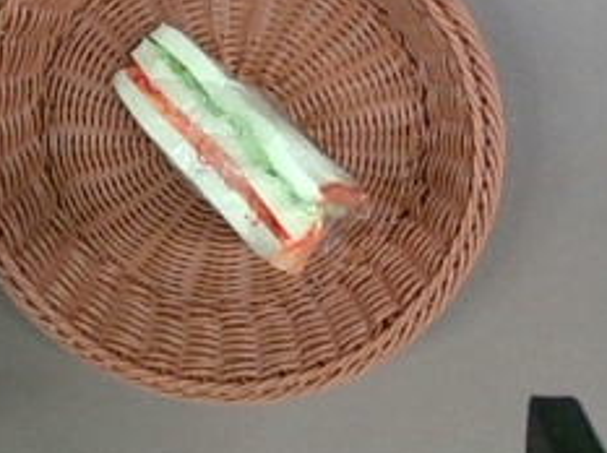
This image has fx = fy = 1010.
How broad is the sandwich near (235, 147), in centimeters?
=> 5.5 cm
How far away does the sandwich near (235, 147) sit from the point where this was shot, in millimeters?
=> 493 mm
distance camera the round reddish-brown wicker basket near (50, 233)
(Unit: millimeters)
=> 577 mm
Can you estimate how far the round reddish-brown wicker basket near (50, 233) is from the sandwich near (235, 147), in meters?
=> 0.150 m
